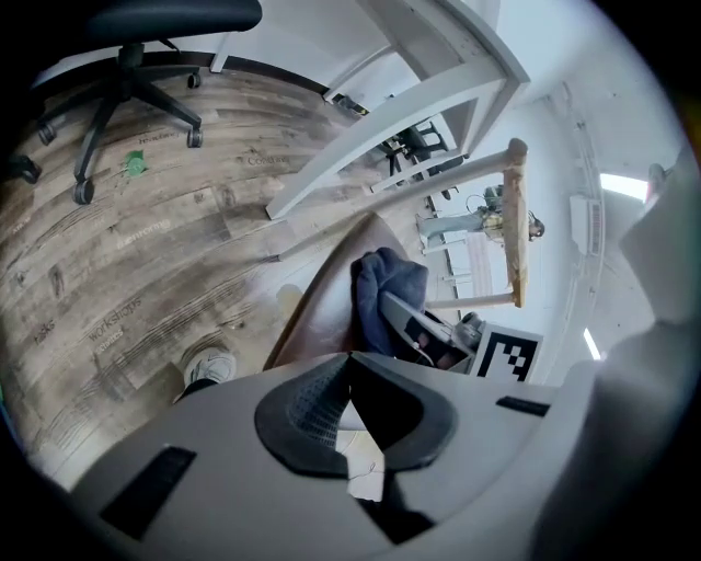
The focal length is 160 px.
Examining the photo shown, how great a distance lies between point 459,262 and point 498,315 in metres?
1.56

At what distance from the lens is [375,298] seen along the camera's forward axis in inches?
8.04

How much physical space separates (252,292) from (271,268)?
103 mm

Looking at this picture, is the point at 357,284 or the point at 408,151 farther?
the point at 408,151

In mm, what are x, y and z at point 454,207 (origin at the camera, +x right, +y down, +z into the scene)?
(2074, -1337, 2773)

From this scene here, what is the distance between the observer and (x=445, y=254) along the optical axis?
3234mm

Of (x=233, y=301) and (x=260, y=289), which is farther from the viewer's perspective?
(x=260, y=289)

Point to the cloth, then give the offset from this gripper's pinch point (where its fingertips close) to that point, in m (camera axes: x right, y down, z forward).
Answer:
[389,287], offset (0.046, -0.038, 0.101)

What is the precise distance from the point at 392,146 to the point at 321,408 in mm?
2069

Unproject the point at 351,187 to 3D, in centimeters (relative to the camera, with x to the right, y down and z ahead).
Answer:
(2.1, -56.6, 98.7)

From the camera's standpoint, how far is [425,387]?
0.06 meters

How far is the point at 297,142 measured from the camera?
699 mm

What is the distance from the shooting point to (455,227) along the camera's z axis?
5.610ft

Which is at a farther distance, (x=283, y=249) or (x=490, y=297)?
(x=283, y=249)

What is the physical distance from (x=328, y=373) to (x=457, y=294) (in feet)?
13.76

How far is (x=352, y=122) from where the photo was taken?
3.947 ft

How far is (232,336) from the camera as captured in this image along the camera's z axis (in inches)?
16.27

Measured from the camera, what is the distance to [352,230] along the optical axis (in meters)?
0.24
